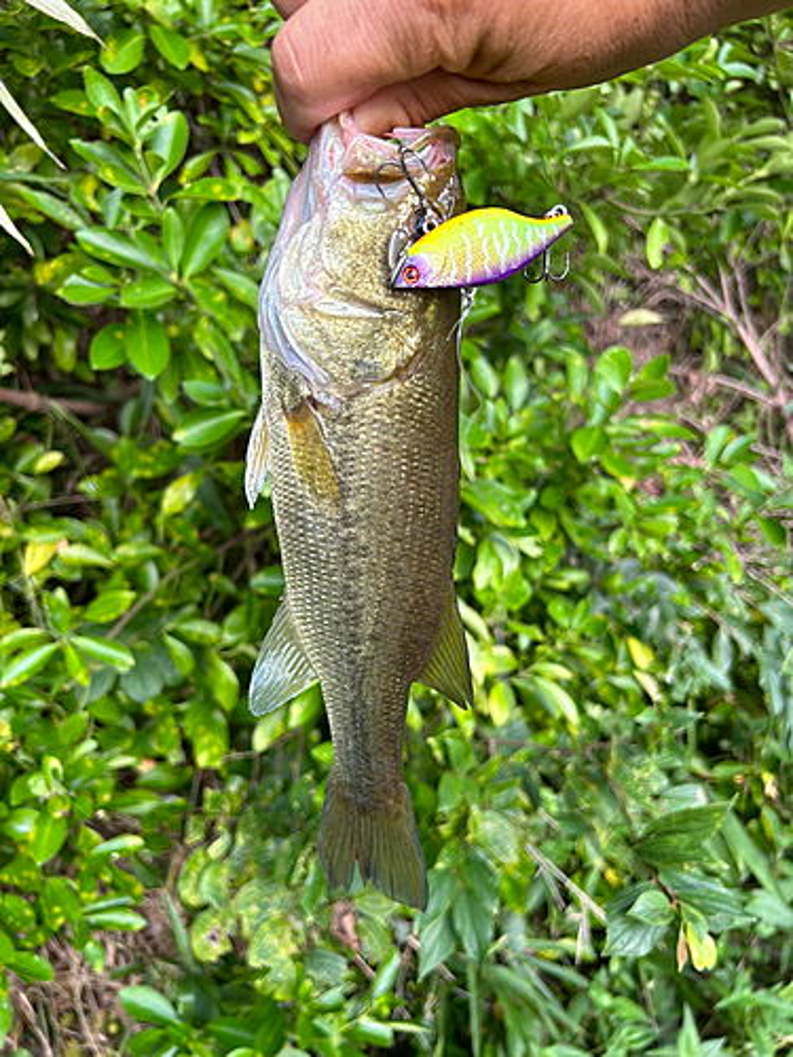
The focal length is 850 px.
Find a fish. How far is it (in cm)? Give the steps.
Position in the image: (360, 483)
Opposite edges: (347, 115), (373, 882)
Apparent size = sqrt((373 - 347)^2 + (882 - 115)^2) = 767 px
True size ≈ 31.4 cm
Distance = focal length * true size / apparent size = 850 * 31.4 / 767 = 34.8 cm
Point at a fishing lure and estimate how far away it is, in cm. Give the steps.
Position in the image: (474, 248)
Opposite edges: (390, 261), (569, 227)
Apparent size = sqrt((569 - 390)^2 + (261 - 227)^2) = 182 px
True size ≈ 6.1 cm
Distance = focal length * true size / apparent size = 850 * 6.1 / 182 = 28.5 cm
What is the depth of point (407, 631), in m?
0.370
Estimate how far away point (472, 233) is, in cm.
28.2
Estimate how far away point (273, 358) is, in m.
0.345
